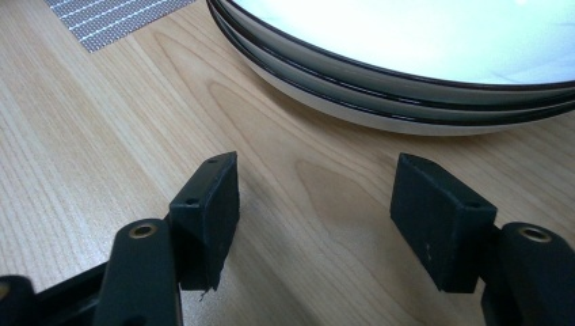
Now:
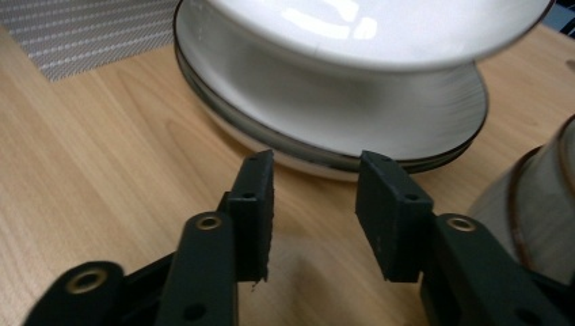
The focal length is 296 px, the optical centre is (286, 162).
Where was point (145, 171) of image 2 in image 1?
[188, 141]
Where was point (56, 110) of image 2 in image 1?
[97, 83]
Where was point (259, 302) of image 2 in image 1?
[325, 289]
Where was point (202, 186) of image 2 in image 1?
[251, 154]
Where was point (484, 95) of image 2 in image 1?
out of view
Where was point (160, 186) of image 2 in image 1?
[205, 157]
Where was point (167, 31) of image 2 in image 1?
out of view
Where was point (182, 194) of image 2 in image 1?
hidden
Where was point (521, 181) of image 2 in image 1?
out of view
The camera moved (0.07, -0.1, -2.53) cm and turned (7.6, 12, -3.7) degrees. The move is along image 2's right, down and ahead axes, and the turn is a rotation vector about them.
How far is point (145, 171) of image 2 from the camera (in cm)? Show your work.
In image 1: (188, 141)
Lens distortion: small
With the camera's turn undone = (188, 141) rotated by (-7.6, -12, 3.7) degrees = (114, 171)
Parallax in x = 114 − 145 = -31 px
Pixels from centre = 114 − 286 = -172 px
Depth = (focal length × move right − pixels from centre × move ahead) ÷ parallax = (296 × 0.07 − (-172) × (-2.53)) ÷ (-31) = (20.72 − 435.16) ÷ (-31) = -414.44 ÷ (-31) = 13.4 cm
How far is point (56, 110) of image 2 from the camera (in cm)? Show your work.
In image 1: (97, 83)
Lens distortion: small
With the camera's turn undone = (97, 83) rotated by (-7.6, -12, 3.7) degrees = (9, 98)
Parallax in x = 9 − 56 = -47 px
Pixels from centre = 9 − 286 = -277 px
Depth = (focal length × move right − pixels from centre × move ahead) ÷ parallax = (296 × 0.07 − (-277) × (-2.53)) ÷ (-47) = (20.72 − 700.81) ÷ (-47) = -680.09 ÷ (-47) = 14.5 cm
